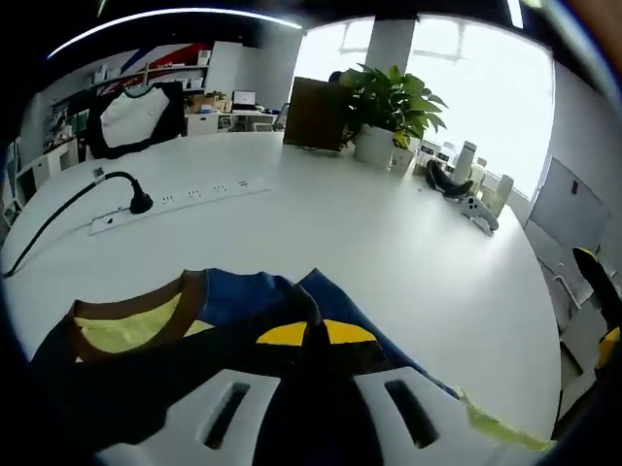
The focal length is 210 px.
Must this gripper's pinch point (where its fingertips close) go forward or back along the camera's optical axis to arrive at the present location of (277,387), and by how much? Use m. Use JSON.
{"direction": "back", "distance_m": 0.073}

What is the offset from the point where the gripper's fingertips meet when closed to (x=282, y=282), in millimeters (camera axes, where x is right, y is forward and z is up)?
(-26, 30, 10)

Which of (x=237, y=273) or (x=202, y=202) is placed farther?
(x=202, y=202)

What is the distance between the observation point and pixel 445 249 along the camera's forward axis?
27.0 centimetres

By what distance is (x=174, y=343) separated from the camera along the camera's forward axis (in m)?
0.089

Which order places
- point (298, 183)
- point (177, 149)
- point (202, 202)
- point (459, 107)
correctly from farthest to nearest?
point (459, 107)
point (177, 149)
point (298, 183)
point (202, 202)

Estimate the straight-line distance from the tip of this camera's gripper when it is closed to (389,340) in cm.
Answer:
6.5

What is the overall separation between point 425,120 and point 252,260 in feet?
2.222

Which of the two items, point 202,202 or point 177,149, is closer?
point 202,202

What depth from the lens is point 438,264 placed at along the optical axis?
0.760 feet

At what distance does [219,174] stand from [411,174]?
2.110ft

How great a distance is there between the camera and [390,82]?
493 millimetres

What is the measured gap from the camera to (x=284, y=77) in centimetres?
324.3

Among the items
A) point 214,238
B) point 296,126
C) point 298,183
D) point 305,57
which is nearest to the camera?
point 214,238

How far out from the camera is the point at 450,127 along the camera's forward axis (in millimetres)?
1590

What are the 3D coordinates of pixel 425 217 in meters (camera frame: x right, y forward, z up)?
(0.204, 0.352, 0.025)

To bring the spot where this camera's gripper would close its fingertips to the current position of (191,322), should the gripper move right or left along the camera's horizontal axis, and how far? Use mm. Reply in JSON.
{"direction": "left", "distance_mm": 81}

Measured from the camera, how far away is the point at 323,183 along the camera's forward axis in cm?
38.3

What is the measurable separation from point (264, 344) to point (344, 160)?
58.4cm

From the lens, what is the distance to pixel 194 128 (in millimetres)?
1919

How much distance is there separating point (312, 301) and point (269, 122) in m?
2.928

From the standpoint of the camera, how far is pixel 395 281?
7.53 inches

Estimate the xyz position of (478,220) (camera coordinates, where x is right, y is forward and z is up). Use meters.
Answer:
(0.416, 0.410, 0.026)

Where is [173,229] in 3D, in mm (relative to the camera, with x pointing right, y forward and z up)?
(-160, 183, 1)

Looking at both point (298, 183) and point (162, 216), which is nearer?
point (162, 216)

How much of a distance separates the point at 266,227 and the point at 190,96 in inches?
120.36

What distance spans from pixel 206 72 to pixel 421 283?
16.807ft
